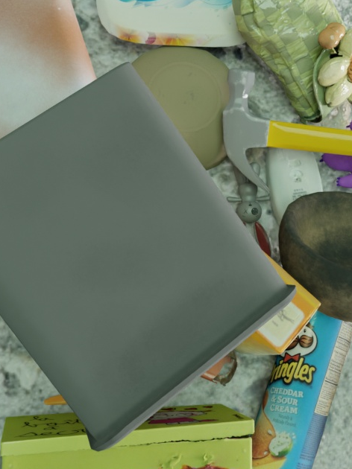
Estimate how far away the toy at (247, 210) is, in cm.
76.1
